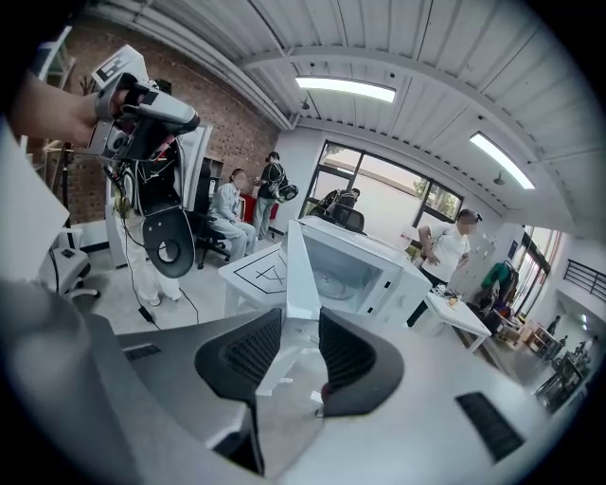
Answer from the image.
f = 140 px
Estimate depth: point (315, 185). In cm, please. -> 350.5
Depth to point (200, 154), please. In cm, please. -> 101.5
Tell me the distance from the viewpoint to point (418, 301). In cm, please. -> 35.6
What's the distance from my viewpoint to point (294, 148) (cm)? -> 319.7
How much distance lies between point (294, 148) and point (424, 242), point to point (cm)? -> 338.0
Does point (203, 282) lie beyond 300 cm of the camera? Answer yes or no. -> no
